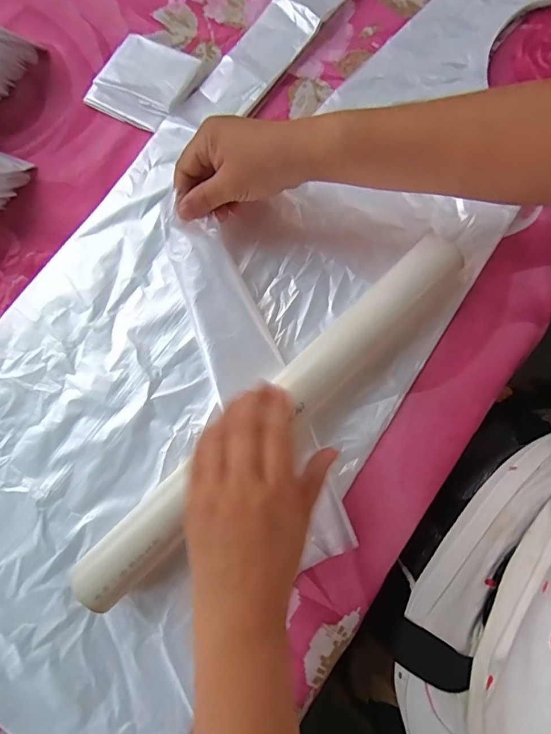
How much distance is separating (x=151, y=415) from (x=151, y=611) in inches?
5.57

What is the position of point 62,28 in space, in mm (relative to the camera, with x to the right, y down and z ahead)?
(-208, -331, 414)

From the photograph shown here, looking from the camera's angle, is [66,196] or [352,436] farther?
[66,196]

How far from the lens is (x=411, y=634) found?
320mm

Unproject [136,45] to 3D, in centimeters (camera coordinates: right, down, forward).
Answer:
(-12.9, -30.0, 39.5)

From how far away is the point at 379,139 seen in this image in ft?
0.912

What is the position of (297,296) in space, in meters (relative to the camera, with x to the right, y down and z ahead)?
(0.018, -0.059, 0.353)

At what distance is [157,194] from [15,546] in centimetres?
30.1

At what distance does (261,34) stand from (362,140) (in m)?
0.216

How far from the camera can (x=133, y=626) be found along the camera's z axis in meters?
0.309

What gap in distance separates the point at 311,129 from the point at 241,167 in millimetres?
55

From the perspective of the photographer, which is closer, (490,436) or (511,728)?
(511,728)

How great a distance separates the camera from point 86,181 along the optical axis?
386mm

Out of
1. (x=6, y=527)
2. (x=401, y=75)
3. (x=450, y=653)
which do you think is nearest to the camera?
(x=450, y=653)

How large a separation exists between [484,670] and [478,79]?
0.460 metres

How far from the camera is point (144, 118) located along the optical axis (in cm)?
38.9

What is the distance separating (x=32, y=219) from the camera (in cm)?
38.0

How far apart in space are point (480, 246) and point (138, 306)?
0.949 ft

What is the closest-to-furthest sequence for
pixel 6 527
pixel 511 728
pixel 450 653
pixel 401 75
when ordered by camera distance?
pixel 511 728
pixel 450 653
pixel 6 527
pixel 401 75

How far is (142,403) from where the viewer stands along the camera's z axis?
1.107ft

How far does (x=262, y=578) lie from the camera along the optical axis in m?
0.231

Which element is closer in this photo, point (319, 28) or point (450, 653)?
point (450, 653)

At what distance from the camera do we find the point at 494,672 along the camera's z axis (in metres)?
0.237
